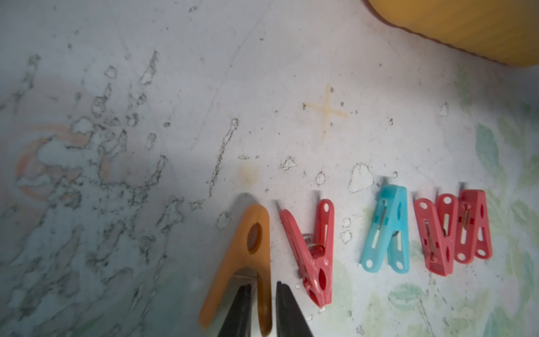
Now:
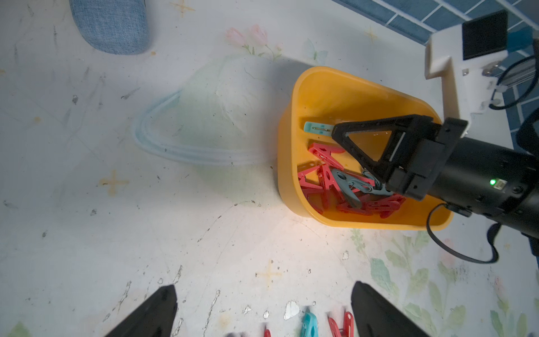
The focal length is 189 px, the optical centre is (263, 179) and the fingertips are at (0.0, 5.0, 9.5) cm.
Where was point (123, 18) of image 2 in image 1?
out of view
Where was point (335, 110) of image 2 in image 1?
out of view
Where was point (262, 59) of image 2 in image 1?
out of view
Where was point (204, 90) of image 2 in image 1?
out of view
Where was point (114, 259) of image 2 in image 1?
out of view
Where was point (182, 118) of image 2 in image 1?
out of view
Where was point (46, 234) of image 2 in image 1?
out of view
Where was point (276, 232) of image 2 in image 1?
[341, 39]
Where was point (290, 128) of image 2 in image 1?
out of view
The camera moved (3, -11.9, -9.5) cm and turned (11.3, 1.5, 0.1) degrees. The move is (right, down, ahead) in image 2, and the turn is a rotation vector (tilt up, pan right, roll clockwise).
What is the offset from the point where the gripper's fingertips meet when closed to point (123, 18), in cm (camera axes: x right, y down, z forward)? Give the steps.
Same point in image 1: out of view, so can't triangulate
Depth by eye: about 18.0 cm
Right of the camera: about -13.3 cm
Down from the camera: about -14.4 cm
Offset = (right, down, depth) - fingertips = (-13.3, -14.4, 18.0) - (0.0, 5.0, 9.5) = (-13.3, -19.4, 8.5) cm
Between the fingers? no
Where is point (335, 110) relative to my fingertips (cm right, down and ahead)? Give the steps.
Same point in image 1: out of view, so can't triangulate
Depth by eye: about 26.9 cm
Right of the camera: about 10.3 cm
Down from the camera: about -9.3 cm
Offset = (right, down, depth) - fingertips = (10.3, -9.3, 26.9) - (0.0, 5.0, 9.5) = (10.3, -14.3, 17.4) cm
Between the fingers? no
